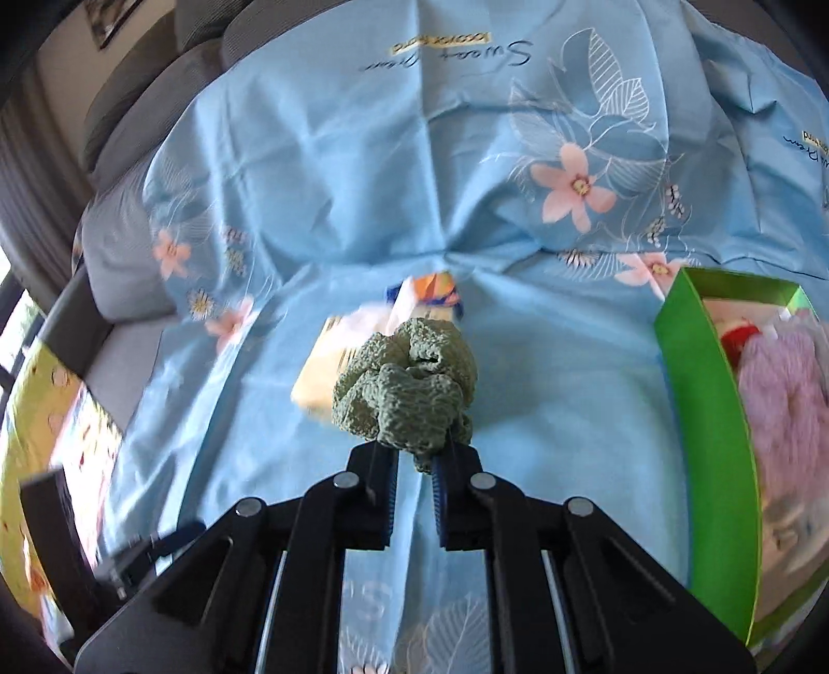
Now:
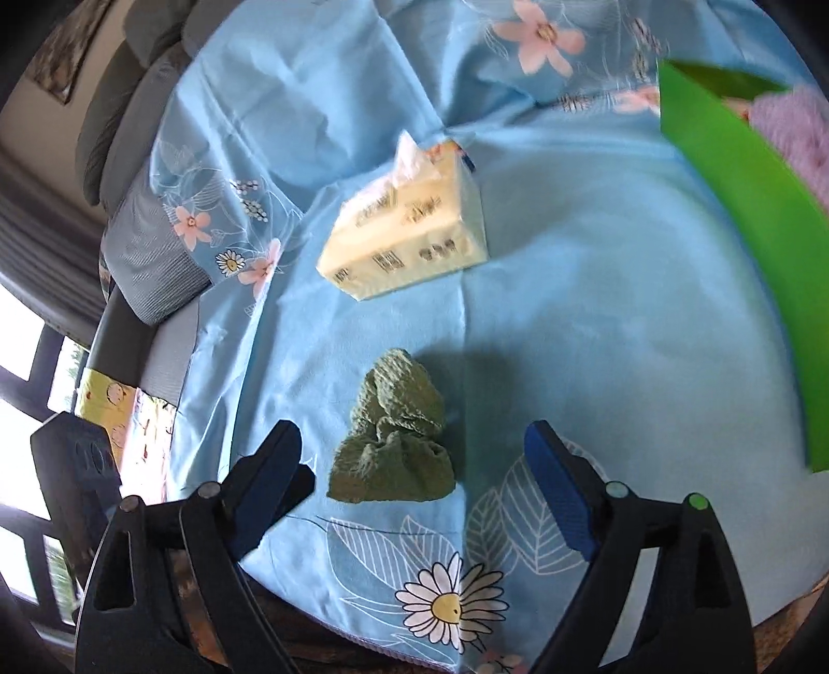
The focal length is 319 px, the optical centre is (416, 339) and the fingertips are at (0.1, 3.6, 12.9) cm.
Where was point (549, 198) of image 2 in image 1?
[524, 380]
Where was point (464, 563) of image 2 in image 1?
[391, 669]
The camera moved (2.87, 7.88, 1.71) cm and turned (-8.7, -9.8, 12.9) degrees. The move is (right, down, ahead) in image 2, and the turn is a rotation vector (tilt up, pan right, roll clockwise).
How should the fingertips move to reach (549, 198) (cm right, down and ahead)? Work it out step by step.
Same point in image 1: (524, 380)
Lens distortion: too large to triangulate
Estimated depth ≈ 20.7 cm
Right of the camera ≈ 10.0 cm
Down from the camera ≈ -10.5 cm
Offset = (right, down, depth) - fingertips = (10.0, -10.5, 20.7) - (0.1, 3.6, 12.9) = (9.9, -14.1, 7.8) cm
Between the fingers? no
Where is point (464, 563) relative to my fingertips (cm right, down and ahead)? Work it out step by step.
Same point in image 1: (391, 669)
Lens distortion: too large to triangulate
Estimated depth ≈ 13.5 cm
Right of the camera ≈ 2.5 cm
Down from the camera ≈ 11.7 cm
Offset = (right, down, depth) - fingertips = (2.5, 11.7, 13.5) - (0.1, 3.6, 12.9) = (2.4, 8.1, 0.6) cm
Between the fingers? no
